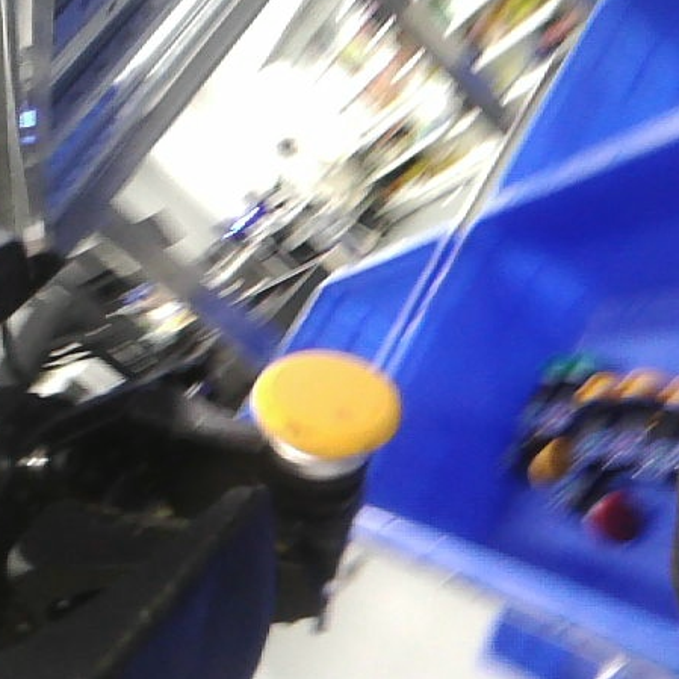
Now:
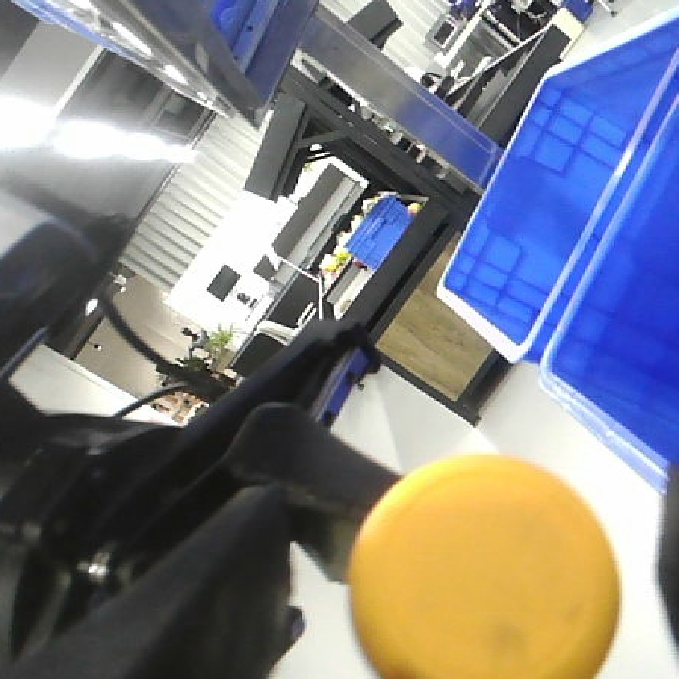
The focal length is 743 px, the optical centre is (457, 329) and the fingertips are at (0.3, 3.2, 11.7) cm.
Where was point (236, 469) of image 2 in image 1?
[136, 411]
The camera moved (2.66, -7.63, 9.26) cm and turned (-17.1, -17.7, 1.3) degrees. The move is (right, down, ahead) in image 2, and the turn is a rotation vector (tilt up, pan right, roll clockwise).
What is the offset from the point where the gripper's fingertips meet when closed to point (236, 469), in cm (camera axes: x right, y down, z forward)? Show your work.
In image 1: (136, 411)
Lens distortion: small
With the camera's turn undone = (136, 411) rotated by (17.1, 17.7, -1.3) degrees = (382, 192)
Disparity in y = 192 − 469 = -277 px
Pixels from centre = 192 − 329 = -137 px
Depth = (focal length × move down − pixels from centre × move ahead) / disparity = (743 × (-7.63) − (-137) × 9.26) / (-277) = (-5669.09 − (-1268.62)) / (-277) = -4400.47 / (-277) = 15.9 cm
Right of the camera = (x − centre x) × depth / focal length = (236 − 457) × 15.9 / 743 = -4.7 cm
Down from the camera = (y − centre y) × depth / focal length = (469 − 329) × 15.9 / 743 = 3.0 cm
From the fingertips = (right, down, depth) − fingertips = (-4.7, 3.0, 15.9) − (0.3, 3.2, 11.7) = (-5.0, -0.2, 4.2) cm
If I closed now, would that point be between the fingertips? no
